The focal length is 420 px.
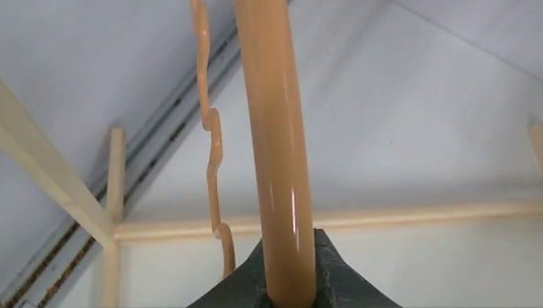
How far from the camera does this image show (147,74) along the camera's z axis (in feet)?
1.752

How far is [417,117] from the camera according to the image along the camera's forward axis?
0.598 m

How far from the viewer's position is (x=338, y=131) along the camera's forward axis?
57.4 cm

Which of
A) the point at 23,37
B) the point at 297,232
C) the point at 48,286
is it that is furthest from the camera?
the point at 48,286

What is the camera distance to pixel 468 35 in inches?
26.45

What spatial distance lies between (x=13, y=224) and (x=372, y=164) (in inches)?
16.63

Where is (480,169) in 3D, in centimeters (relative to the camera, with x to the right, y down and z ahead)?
(29.8, 2.2, 56.9)

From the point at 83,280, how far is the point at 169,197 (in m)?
0.130

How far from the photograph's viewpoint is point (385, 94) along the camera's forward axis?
61.1 centimetres

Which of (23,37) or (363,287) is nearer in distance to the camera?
(363,287)

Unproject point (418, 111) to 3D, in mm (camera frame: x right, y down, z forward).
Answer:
(217, -62, 603)

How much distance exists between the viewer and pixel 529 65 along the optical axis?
65.2cm

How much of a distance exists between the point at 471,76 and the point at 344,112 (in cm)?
22.7

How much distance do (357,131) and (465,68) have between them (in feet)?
0.745

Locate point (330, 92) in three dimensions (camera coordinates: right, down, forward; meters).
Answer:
(0.086, -0.088, 0.603)

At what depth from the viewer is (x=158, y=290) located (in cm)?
45.9

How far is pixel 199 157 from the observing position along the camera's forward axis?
538 millimetres

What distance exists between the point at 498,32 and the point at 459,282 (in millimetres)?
400

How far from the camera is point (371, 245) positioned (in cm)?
50.4

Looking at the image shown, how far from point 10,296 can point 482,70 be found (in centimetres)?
71.1

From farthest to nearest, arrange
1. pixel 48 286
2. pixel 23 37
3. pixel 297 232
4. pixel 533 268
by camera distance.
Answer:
1. pixel 533 268
2. pixel 48 286
3. pixel 23 37
4. pixel 297 232

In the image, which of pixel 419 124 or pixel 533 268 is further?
pixel 419 124

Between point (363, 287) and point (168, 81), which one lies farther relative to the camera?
point (168, 81)
